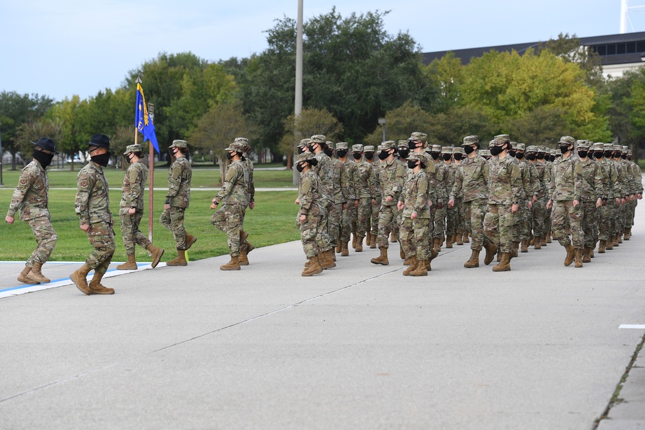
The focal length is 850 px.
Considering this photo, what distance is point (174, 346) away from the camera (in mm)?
7602

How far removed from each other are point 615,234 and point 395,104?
4004 centimetres

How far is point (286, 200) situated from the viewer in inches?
1468

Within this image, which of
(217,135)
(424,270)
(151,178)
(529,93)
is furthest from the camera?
(529,93)

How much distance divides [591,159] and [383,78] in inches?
1638

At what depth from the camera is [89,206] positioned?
425 inches

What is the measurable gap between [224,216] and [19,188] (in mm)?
3476

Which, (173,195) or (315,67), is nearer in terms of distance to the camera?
(173,195)

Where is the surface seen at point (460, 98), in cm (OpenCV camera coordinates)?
(1232, -1040, 7588)

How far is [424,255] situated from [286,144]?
3726 cm

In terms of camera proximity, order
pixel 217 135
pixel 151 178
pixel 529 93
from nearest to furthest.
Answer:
pixel 151 178
pixel 217 135
pixel 529 93

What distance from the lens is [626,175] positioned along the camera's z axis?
1838 cm

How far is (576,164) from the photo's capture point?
45.8ft

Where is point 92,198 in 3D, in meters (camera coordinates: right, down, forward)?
(-2.92, -0.20, 10.83)

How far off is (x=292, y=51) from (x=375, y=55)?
6.14 m

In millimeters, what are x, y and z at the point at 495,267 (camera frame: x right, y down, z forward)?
(2669, 805, 13133)

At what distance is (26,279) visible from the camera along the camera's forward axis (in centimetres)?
1176

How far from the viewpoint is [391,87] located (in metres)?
56.2

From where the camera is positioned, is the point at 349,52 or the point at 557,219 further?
the point at 349,52

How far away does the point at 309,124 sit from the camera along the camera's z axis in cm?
4744

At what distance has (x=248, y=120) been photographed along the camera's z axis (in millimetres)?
57219

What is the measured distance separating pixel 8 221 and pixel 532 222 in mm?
10650

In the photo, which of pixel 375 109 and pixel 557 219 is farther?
pixel 375 109
